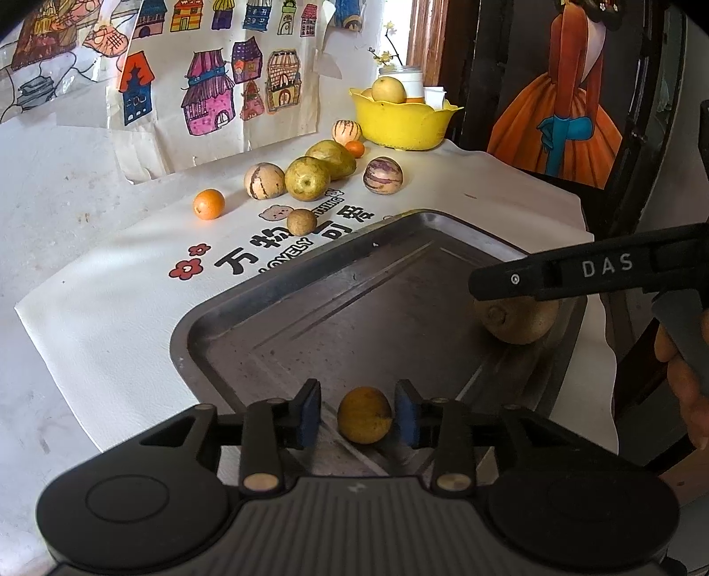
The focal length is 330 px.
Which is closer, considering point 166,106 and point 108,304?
point 108,304

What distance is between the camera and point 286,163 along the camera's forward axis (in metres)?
0.47

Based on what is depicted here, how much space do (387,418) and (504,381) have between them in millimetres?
95

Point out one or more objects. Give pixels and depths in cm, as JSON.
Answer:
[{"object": "small brown fruit", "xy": [301, 222], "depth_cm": 29.7}, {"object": "metal tray", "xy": [284, 310], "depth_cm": 22.5}, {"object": "yellow bowl", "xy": [403, 122], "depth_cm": 49.1}, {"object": "green pear", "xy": [307, 177], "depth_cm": 33.2}, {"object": "kiwi", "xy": [516, 321], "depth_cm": 19.6}, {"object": "small yellow-orange fruit", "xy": [364, 414], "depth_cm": 14.6}]

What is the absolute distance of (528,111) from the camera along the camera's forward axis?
76.3 centimetres

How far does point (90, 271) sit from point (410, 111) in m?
0.51

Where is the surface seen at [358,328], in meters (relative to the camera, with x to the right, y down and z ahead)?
(0.001, 0.014, 0.223)

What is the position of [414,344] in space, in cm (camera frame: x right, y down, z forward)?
(3.8, 2.5, 21.7)

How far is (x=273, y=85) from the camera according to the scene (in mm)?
393

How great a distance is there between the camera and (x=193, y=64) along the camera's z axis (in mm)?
270

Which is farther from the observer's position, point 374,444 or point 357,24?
point 357,24

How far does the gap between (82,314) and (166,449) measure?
232 millimetres

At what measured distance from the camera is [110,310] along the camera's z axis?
0.697ft

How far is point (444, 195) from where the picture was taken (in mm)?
421

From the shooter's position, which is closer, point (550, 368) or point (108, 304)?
point (550, 368)

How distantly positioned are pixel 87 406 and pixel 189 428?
14.7 cm

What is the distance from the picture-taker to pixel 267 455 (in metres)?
0.07

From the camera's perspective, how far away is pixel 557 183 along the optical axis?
93.9 cm
